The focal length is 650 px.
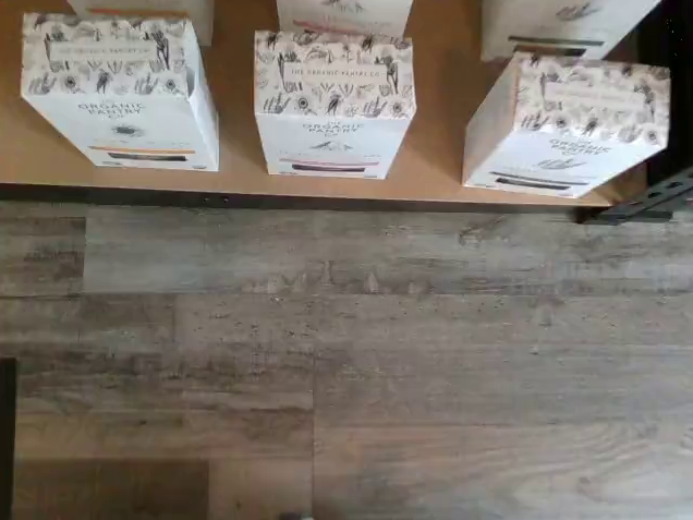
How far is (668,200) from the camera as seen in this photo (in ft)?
2.191

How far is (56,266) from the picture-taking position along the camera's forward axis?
0.711 metres

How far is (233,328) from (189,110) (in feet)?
0.906

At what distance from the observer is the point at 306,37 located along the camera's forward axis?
499 millimetres

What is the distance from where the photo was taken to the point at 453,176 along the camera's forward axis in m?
0.683

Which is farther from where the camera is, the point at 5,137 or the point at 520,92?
the point at 5,137

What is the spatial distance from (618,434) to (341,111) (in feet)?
1.593

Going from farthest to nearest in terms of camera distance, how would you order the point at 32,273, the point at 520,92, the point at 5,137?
1. the point at 32,273
2. the point at 5,137
3. the point at 520,92

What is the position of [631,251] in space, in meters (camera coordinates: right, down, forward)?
(0.329, -0.010, 0.758)

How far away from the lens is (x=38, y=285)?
2.318 ft

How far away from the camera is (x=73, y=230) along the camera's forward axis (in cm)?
71.8

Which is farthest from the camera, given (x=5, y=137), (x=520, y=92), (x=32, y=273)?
(x=32, y=273)

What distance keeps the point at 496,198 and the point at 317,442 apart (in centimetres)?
31.8

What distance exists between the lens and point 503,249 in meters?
0.749

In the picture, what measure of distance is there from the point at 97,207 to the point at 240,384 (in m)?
0.247

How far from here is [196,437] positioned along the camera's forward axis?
0.692 meters

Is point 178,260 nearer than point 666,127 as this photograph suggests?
No

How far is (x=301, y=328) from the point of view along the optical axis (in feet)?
2.352

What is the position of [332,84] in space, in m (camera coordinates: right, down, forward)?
(-0.010, -0.131, 0.496)

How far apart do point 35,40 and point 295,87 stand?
7.50 inches

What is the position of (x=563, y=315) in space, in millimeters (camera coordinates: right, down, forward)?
(246, 63, 740)

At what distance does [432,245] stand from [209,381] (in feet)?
0.939

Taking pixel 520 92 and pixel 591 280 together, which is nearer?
pixel 520 92
